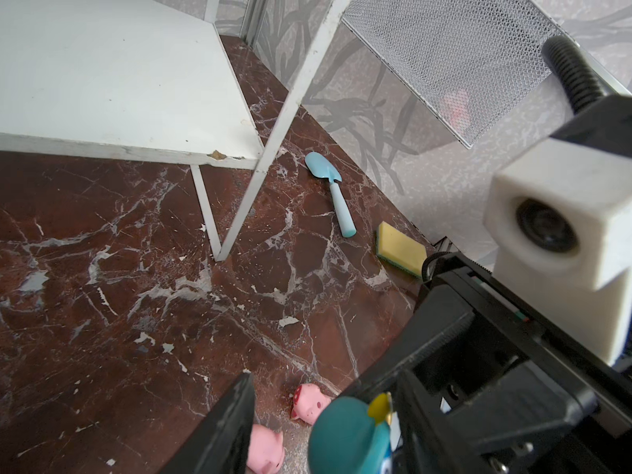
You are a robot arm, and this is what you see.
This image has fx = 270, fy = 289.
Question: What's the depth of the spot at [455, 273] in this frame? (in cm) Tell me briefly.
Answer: Estimated at 13.7 cm.

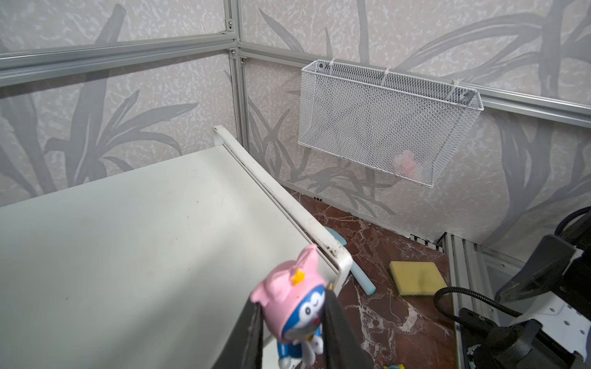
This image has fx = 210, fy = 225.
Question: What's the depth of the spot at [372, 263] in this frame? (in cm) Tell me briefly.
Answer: Estimated at 53.4 cm.

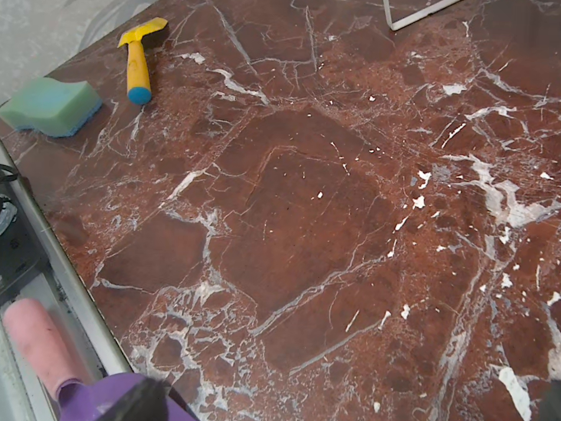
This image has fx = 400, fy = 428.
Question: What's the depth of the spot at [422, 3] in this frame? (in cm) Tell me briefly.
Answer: Estimated at 43.5 cm.

